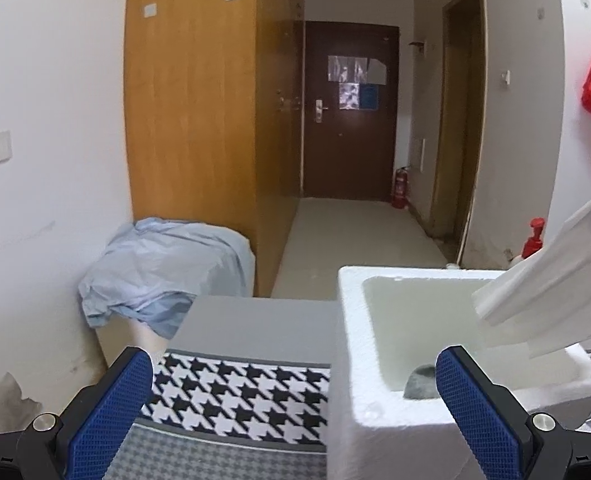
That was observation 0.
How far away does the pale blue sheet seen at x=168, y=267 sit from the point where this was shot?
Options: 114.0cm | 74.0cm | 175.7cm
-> 114.0cm
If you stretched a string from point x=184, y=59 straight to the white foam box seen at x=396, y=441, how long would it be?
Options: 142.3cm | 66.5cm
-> 142.3cm
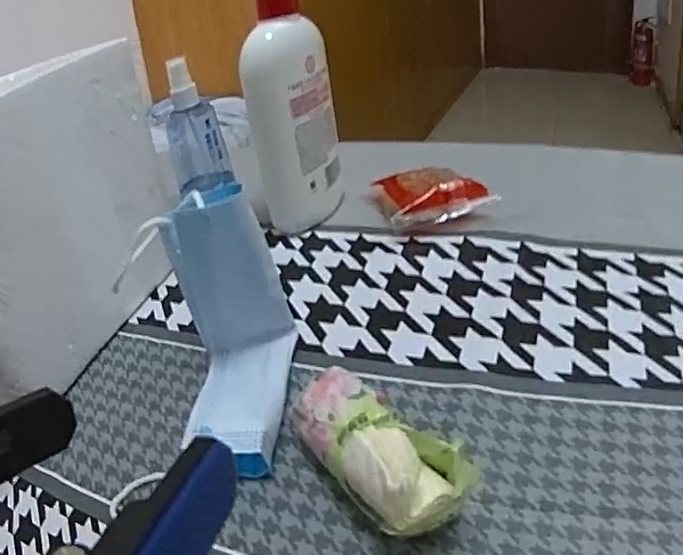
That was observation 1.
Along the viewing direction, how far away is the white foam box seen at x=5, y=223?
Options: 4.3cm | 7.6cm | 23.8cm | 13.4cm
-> 23.8cm
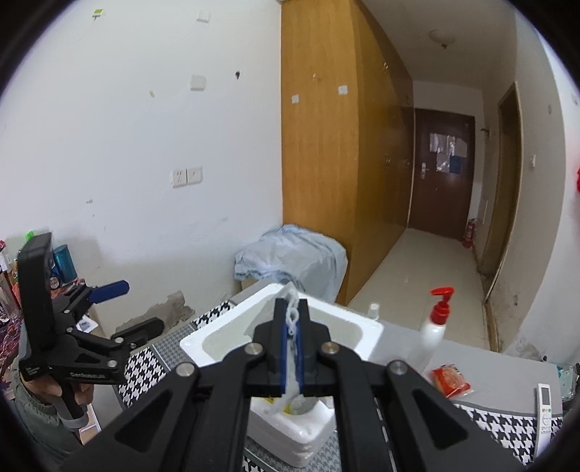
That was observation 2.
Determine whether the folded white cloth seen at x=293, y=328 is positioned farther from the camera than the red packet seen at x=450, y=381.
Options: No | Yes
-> No
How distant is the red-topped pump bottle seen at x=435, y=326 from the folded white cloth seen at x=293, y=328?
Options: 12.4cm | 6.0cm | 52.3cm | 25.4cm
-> 25.4cm
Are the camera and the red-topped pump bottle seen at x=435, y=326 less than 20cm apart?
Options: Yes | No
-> No
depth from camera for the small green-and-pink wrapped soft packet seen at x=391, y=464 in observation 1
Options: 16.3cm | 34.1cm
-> 16.3cm
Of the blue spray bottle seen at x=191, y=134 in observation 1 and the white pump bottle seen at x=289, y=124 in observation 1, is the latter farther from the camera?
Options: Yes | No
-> No
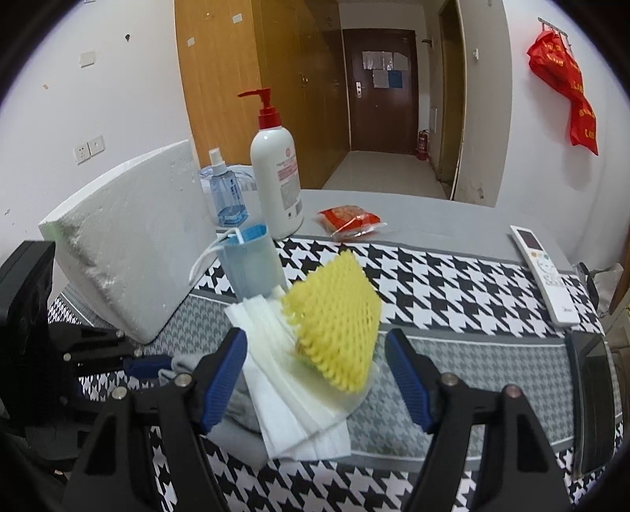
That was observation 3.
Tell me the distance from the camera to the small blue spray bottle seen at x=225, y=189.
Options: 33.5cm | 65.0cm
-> 33.5cm
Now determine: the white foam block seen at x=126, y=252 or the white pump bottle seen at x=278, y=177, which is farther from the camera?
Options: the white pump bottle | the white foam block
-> the white pump bottle
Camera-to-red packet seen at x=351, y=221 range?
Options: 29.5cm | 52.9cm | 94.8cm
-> 29.5cm
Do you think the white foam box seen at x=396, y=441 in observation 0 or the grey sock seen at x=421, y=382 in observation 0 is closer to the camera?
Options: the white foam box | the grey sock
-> the white foam box
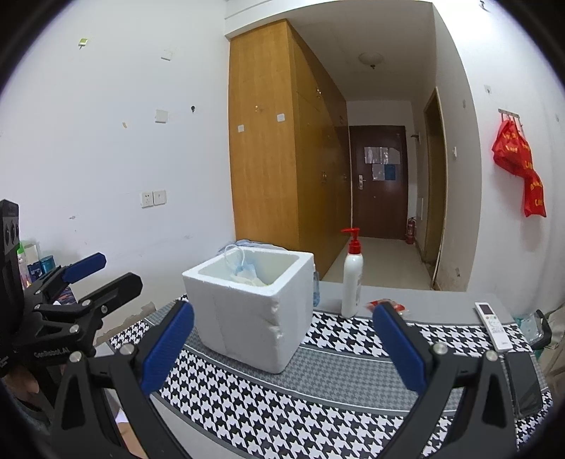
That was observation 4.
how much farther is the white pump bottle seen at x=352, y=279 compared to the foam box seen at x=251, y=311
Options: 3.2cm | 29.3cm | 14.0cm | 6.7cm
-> 14.0cm
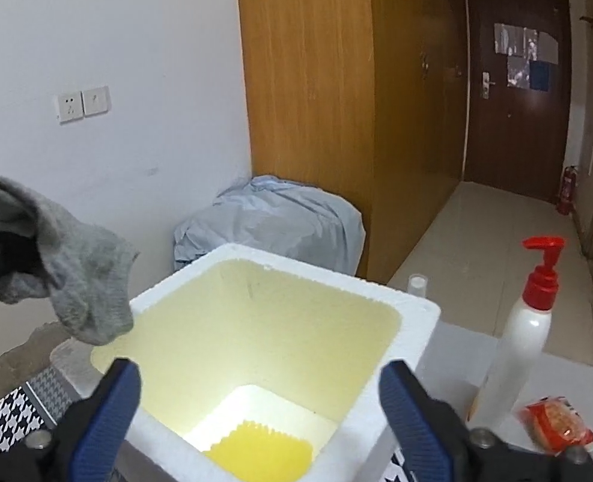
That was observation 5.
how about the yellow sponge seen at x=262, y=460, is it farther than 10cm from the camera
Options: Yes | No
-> Yes
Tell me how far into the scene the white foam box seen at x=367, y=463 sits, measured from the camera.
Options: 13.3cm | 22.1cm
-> 13.3cm
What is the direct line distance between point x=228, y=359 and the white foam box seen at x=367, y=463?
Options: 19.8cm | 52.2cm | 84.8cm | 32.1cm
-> 19.8cm
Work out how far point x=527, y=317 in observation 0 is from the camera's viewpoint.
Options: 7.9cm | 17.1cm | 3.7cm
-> 17.1cm
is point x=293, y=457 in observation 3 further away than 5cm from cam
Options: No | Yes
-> Yes
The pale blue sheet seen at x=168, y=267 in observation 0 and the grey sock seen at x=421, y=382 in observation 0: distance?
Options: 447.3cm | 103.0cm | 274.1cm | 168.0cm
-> 103.0cm
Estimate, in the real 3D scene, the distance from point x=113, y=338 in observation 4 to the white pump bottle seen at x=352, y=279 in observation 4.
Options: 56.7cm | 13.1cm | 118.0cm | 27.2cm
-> 56.7cm
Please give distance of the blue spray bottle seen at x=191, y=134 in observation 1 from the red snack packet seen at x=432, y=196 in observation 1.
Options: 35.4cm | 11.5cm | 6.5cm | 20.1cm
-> 20.1cm
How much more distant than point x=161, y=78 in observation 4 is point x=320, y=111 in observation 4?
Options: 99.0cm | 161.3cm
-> 99.0cm
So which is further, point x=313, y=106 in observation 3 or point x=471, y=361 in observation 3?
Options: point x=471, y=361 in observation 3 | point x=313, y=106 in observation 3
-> point x=313, y=106 in observation 3
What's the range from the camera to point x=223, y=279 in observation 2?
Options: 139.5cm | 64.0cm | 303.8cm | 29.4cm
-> 139.5cm
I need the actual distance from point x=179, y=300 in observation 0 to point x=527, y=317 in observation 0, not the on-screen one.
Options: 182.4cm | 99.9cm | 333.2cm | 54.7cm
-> 99.9cm
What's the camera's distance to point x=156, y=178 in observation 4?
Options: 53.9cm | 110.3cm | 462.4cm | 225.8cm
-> 110.3cm
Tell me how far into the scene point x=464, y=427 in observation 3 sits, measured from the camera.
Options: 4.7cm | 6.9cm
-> 4.7cm
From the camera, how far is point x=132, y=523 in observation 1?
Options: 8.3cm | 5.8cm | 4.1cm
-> 8.3cm
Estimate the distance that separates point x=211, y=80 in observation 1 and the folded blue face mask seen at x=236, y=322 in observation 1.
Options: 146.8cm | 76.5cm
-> 146.8cm
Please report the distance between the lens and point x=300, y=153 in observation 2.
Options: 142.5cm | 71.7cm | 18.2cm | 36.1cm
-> 142.5cm
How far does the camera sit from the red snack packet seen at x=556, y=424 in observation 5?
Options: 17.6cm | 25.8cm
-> 25.8cm
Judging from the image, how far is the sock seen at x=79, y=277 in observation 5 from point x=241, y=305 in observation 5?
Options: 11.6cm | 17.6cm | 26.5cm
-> 17.6cm
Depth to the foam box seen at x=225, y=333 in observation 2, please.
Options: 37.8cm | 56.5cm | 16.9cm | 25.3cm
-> 25.3cm
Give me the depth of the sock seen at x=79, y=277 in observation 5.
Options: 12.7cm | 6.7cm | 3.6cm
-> 12.7cm
